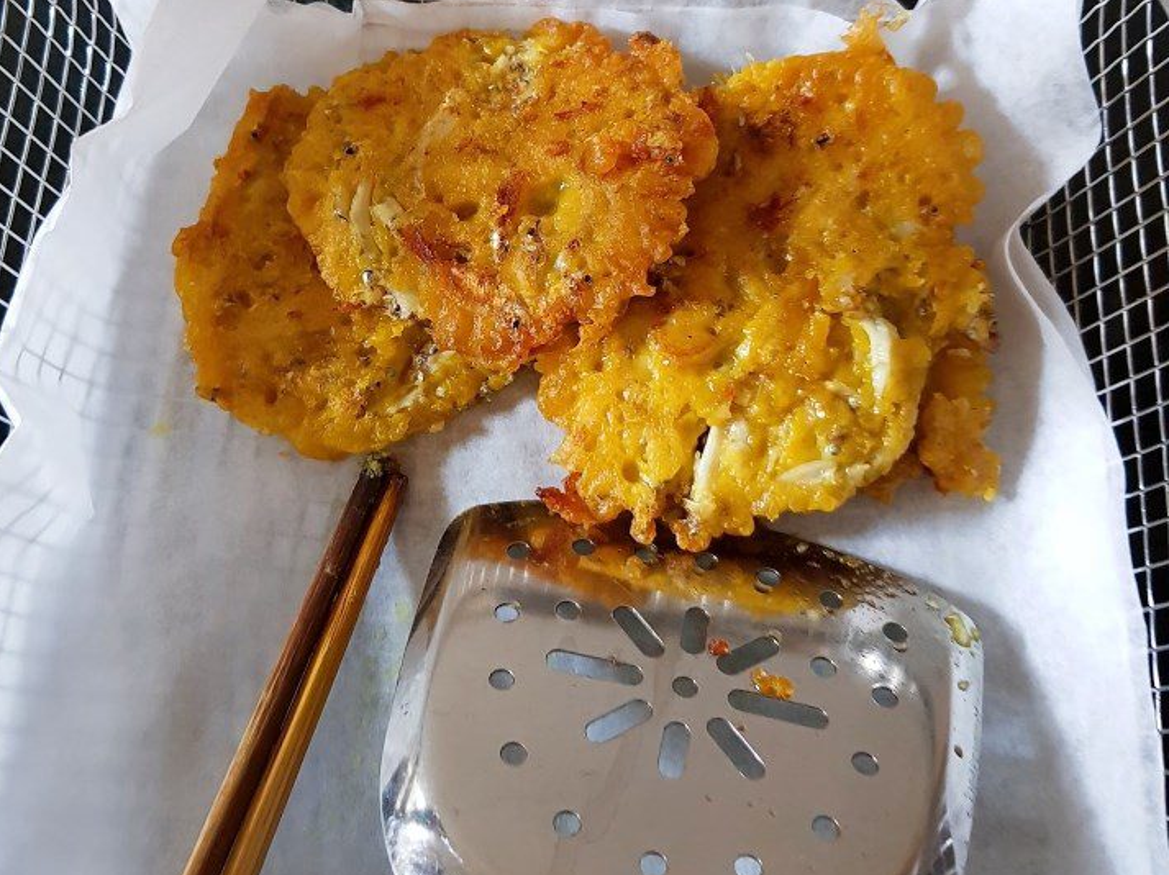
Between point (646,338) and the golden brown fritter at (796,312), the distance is 28mm.
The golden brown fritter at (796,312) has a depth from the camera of 324mm.
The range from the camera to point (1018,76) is 341mm.
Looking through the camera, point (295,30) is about 370mm away.
